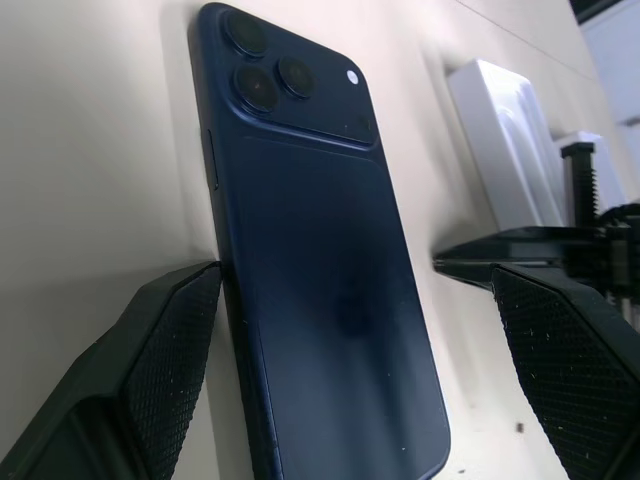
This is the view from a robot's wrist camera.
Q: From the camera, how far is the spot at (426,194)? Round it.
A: 7 inches.
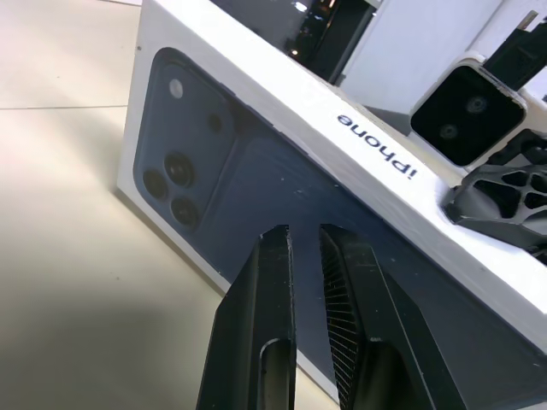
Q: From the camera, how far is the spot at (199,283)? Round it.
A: 6 inches.
